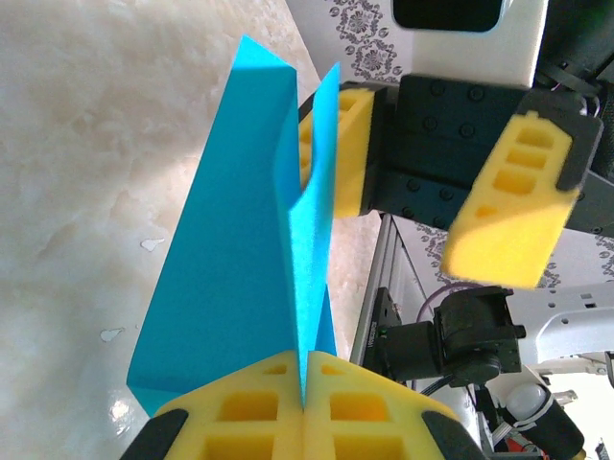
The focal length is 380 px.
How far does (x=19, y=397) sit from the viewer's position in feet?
0.434

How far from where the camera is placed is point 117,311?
0.174m

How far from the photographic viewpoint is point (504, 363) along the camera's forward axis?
0.361m

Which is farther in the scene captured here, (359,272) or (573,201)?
(359,272)

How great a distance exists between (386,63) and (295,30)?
158 millimetres

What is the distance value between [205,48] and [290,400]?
12.11 inches

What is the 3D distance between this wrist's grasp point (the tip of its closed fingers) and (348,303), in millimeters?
329

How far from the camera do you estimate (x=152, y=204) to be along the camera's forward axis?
0.210 metres

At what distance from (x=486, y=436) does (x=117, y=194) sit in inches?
22.20

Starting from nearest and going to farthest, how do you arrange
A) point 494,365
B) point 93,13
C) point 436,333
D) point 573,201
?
point 573,201 < point 93,13 < point 494,365 < point 436,333

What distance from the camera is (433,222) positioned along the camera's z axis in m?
0.186

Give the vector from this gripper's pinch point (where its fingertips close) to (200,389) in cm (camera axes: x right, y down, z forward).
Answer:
(-2.0, -0.5, -2.3)

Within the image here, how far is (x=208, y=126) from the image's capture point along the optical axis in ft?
0.912

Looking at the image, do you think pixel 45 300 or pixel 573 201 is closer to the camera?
pixel 573 201

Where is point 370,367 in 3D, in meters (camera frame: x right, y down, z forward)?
(0.076, 0.145, 0.407)

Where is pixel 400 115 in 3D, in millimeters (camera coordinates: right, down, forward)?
(46, -54, 172)

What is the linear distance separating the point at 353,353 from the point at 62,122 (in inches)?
12.73

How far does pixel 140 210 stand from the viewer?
7.95 inches

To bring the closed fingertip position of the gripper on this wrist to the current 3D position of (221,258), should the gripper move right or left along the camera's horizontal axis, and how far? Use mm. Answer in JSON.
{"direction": "left", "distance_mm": 26}

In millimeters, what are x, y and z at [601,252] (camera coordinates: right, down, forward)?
(462, 30, 574)

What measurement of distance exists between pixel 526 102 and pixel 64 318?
19.6cm

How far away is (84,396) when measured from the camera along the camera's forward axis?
0.495 ft

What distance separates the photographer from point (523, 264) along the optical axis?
4.32 inches

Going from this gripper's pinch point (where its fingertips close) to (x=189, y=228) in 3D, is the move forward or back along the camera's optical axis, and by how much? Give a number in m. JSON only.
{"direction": "forward", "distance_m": 0.031}

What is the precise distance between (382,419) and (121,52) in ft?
0.789

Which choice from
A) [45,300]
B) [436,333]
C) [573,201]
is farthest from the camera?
[436,333]

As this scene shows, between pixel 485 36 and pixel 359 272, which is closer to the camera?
pixel 485 36
